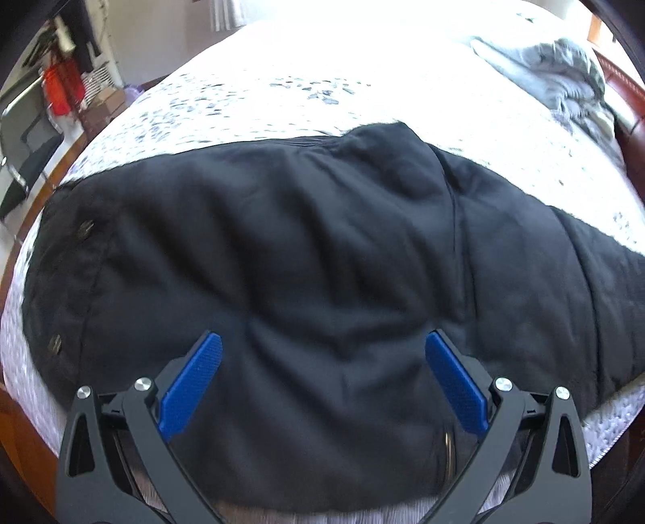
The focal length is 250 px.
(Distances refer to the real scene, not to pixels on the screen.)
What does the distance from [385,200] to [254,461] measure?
0.159 m

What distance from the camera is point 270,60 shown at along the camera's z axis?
0.441 metres

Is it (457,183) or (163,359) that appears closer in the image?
(163,359)

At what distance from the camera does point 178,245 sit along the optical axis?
4.74 inches

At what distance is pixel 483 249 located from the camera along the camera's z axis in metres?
0.137

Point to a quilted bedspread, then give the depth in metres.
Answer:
[281, 93], 0.312 metres

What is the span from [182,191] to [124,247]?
0.166 feet

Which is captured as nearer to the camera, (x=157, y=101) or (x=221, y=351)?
(x=221, y=351)

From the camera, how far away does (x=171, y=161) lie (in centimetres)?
13.7

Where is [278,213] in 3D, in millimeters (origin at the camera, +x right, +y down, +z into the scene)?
(-25, -28, 131)

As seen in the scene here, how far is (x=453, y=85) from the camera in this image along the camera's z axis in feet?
1.408

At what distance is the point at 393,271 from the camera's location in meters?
0.126

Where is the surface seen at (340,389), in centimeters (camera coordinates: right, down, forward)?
(0.8, 5.9, 10.6)

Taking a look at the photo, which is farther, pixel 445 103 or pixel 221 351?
pixel 445 103

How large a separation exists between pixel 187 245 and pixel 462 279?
0.533 feet

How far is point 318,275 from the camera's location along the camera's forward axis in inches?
4.91

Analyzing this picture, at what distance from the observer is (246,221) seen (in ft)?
0.422

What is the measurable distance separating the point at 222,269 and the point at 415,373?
0.114 metres
